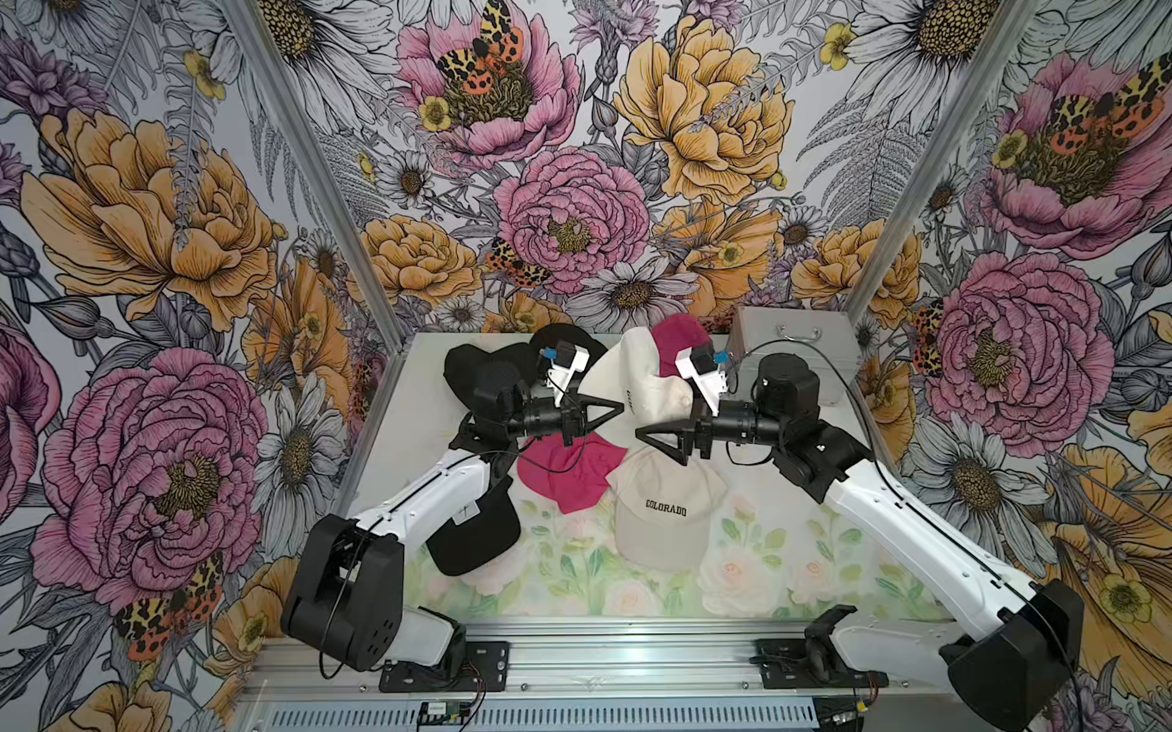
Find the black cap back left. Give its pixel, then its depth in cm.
(461, 365), 112.3 cm
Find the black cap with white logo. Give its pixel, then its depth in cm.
(482, 530), 88.6 cm
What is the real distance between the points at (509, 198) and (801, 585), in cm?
95.0
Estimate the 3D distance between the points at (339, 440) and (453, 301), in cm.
42.2
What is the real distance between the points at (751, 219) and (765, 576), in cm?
73.1
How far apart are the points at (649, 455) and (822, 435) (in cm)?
40.2
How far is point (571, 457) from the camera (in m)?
0.94
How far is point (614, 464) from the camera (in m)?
0.94
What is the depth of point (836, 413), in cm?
109.9
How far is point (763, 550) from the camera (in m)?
0.88
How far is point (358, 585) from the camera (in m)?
0.43
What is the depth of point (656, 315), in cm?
122.8
